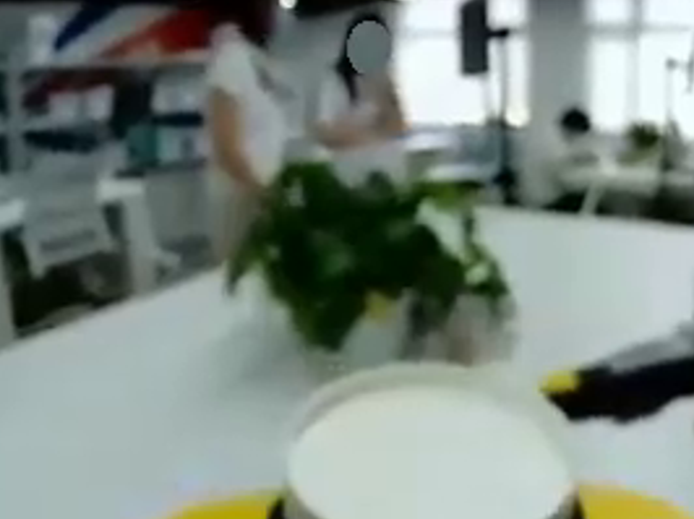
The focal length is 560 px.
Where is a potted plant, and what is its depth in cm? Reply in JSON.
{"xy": [382, 259], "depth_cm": 73.0}
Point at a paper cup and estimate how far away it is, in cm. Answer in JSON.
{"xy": [429, 473], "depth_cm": 8.8}
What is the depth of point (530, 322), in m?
1.010
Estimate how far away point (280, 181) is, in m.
0.840
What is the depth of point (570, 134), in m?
3.650
